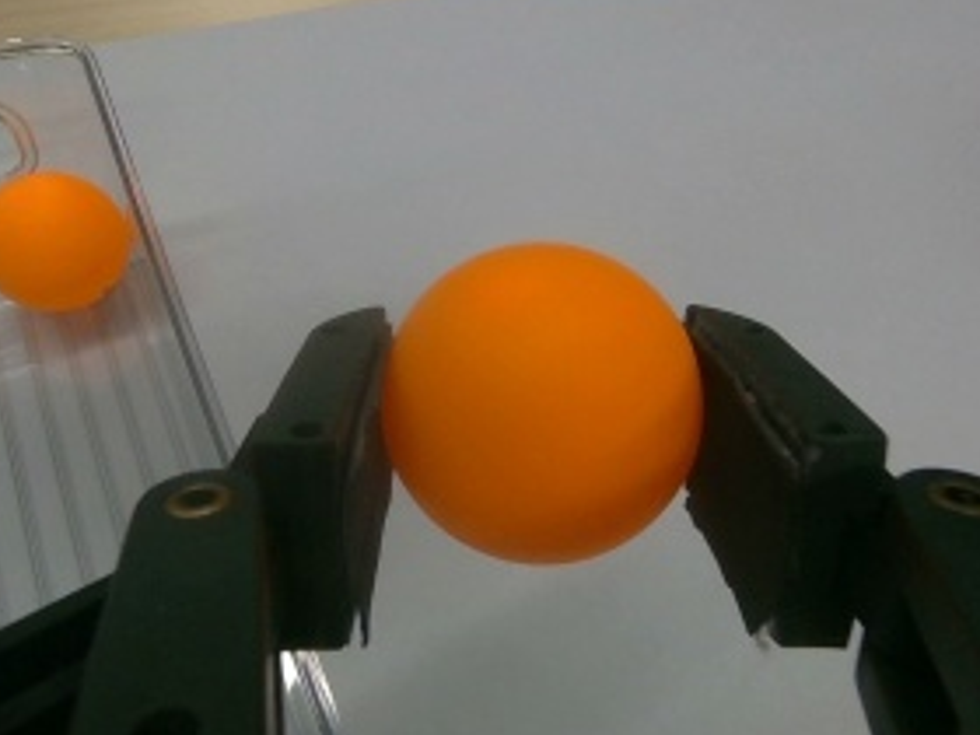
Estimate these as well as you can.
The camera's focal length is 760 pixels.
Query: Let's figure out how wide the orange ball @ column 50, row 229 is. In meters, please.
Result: About 0.038 m.
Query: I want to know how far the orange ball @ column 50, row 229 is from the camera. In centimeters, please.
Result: About 20.3 cm.
